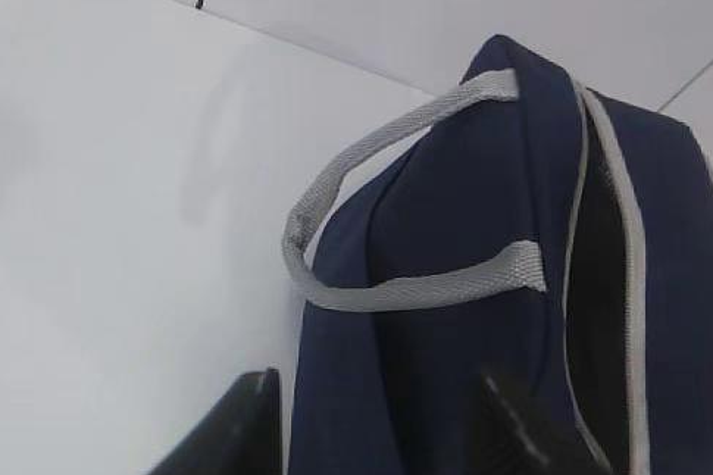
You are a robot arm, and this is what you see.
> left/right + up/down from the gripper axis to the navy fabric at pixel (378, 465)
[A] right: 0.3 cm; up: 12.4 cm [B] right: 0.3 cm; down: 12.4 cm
B
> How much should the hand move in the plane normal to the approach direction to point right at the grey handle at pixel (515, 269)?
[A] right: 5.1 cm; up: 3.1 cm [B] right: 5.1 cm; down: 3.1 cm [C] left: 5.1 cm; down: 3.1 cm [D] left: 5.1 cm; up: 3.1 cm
B
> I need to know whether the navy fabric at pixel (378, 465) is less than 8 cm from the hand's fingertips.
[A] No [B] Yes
A
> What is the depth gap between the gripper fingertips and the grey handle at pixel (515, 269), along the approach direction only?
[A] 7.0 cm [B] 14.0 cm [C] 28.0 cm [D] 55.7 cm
B
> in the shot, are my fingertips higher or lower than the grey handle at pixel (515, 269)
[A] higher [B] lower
B
